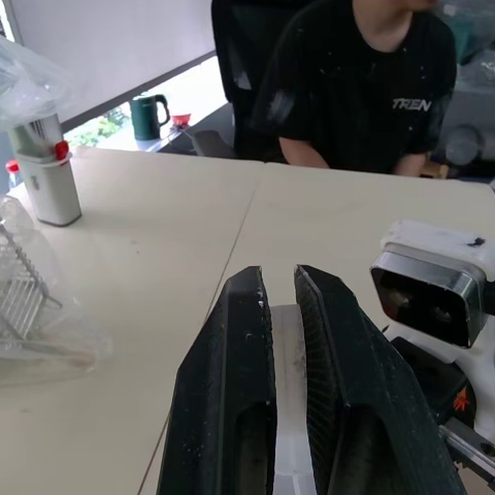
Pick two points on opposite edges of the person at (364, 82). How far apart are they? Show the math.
Physical span ≈ 41.4 cm
Edge pixels: (264, 73), (452, 91)
Apparent span = √((452 - 264)² + (91 - 73)²) = 189 px
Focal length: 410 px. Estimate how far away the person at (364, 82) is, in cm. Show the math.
Distance = focal length × physical span / apparent span = 410 × 41.4 / 189 = 89.8 cm
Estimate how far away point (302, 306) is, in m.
0.090
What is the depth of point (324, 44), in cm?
84.6
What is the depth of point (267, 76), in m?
0.903
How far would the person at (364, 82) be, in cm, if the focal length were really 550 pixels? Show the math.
Distance = focal length × physical span / apparent span = 550 × 41.4 / 189 = 120.5 cm
